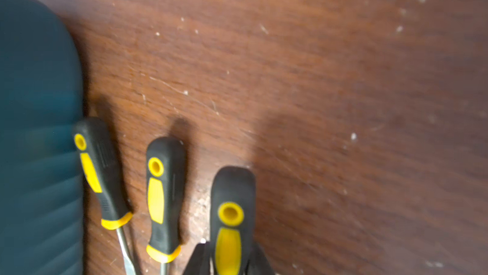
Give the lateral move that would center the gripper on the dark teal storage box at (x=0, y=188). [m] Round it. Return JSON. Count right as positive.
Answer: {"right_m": -0.10}
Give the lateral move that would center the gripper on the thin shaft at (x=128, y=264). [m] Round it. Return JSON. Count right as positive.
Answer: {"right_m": -0.06}
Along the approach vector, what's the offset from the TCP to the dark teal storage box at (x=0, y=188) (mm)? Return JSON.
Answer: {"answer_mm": 7}
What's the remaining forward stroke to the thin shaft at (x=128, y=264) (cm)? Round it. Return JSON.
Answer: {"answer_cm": 2}
